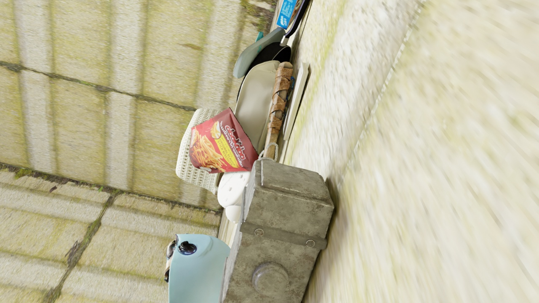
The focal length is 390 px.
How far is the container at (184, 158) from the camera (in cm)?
105.2
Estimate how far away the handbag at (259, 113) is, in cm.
86.0
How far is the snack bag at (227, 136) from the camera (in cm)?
83.2
